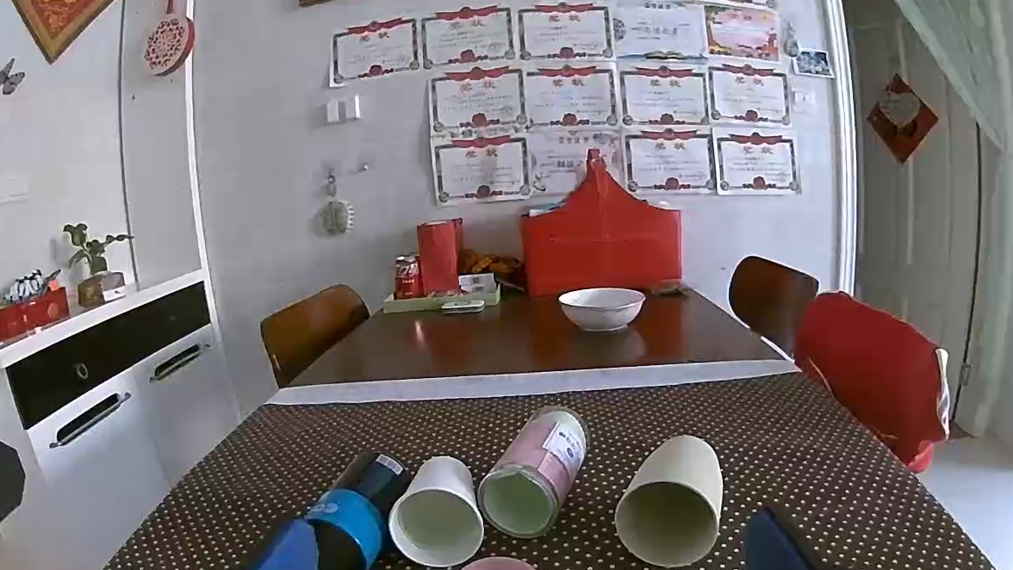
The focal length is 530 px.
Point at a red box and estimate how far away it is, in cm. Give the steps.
Location: (601, 247)
Edges: (519, 225), (682, 219)
Size in pixels = sqrt((682 - 519)^2 + (225 - 219)^2) = 163 px
Physical size: about 42.3 cm
Distance = focal length * physical size / size in pixels = 530 * 42.3 / 163 = 137.5 cm
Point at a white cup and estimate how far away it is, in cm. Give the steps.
Location: (438, 511)
Edges: (406, 491), (483, 541)
Size in pixels = sqrt((483 - 406)^2 + (541 - 491)^2) = 92 px
Physical size: about 7.3 cm
Distance = focal length * physical size / size in pixels = 530 * 7.3 / 92 = 42.1 cm
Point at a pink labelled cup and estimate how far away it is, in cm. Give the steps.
Location: (538, 471)
Edges: (506, 448), (568, 495)
Size in pixels = sqrt((568 - 506)^2 + (495 - 448)^2) = 78 px
Physical size: about 6.6 cm
Distance = focal length * physical size / size in pixels = 530 * 6.6 / 78 = 44.8 cm
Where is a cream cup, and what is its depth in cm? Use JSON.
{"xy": [672, 501], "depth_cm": 42.6}
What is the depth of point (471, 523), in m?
0.408
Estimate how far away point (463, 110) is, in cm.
141.3
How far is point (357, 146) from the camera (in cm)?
144.6
